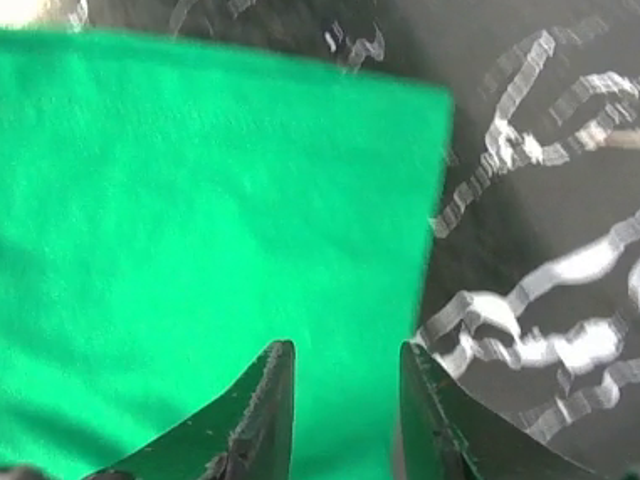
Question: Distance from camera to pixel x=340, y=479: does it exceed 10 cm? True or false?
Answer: True

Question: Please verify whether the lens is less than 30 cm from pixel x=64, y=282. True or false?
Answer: True

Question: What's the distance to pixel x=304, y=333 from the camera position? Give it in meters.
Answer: 0.204 m

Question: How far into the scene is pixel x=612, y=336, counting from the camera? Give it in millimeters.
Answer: 213 mm

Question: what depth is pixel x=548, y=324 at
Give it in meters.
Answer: 0.211 m

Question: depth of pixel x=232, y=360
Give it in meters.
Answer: 0.203 m

